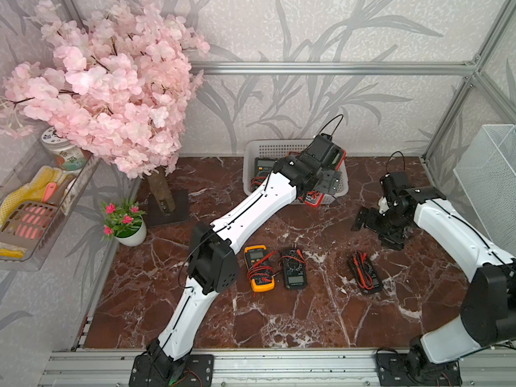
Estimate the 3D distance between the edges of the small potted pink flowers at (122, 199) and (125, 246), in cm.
14.6
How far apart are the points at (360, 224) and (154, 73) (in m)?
0.63
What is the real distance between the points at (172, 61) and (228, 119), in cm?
44.8
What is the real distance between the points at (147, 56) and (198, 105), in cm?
41.6
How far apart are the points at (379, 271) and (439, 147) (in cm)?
60.6
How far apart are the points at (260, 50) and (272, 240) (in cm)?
60.6
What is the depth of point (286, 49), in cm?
94.4
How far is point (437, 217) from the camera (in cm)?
57.0
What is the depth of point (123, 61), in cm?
54.2
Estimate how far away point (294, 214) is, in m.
1.05
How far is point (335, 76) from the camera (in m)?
1.01
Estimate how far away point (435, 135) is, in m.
1.18
